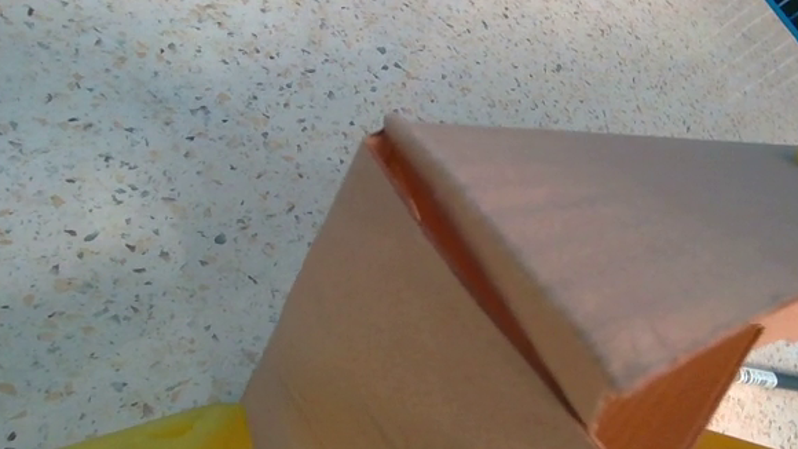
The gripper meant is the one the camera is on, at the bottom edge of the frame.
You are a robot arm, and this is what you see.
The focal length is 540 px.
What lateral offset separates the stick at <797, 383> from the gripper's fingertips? right 0.183 m
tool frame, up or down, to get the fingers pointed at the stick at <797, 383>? down
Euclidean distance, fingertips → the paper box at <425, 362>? 0.039 m
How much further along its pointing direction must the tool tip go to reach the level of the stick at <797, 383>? 0.132 m
